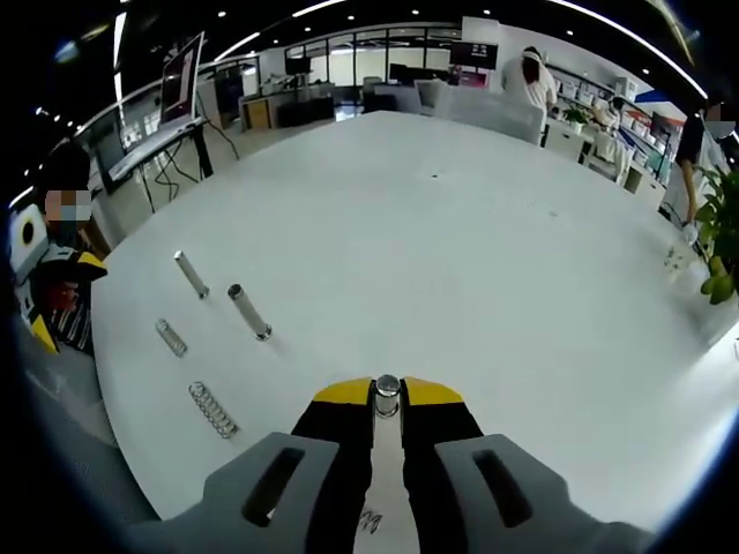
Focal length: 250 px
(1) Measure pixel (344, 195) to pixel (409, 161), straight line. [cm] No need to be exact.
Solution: 19
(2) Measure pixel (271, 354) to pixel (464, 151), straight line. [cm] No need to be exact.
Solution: 58
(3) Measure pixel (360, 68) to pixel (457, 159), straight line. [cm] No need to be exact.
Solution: 497
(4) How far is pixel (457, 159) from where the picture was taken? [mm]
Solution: 476
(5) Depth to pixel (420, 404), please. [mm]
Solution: 84
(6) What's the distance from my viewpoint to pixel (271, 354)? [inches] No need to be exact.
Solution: 7
